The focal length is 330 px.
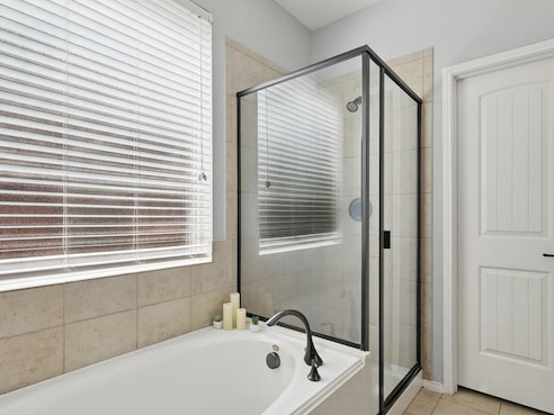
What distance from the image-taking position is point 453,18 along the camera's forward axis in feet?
6.99

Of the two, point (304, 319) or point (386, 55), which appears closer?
point (304, 319)

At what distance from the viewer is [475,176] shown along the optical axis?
2.05 m

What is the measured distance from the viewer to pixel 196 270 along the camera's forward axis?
1.81 metres

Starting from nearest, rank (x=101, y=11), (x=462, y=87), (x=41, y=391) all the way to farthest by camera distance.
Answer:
(x=41, y=391)
(x=101, y=11)
(x=462, y=87)

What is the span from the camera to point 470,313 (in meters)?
2.06

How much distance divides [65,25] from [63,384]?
1.42m

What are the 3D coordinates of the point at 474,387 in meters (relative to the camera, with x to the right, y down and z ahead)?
(1.26, 1.15, 2.04)

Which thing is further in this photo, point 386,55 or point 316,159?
point 386,55

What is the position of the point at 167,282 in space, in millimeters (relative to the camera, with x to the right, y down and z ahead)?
(-556, 385, 1670)

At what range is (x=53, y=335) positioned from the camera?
1.29 meters

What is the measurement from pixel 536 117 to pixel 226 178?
71.3 inches

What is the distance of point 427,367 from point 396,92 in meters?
1.77

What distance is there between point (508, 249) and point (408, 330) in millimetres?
771

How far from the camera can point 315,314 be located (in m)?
1.76

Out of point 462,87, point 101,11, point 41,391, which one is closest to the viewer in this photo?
point 41,391

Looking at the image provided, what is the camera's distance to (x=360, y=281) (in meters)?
1.59

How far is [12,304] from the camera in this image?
3.94ft

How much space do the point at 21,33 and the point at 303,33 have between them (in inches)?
78.8

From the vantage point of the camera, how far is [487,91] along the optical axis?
2036mm

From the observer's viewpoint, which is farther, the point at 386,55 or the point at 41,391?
the point at 386,55

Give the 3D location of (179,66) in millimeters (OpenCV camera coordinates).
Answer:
(-516, -745, 1795)

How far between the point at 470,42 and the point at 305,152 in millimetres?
1290
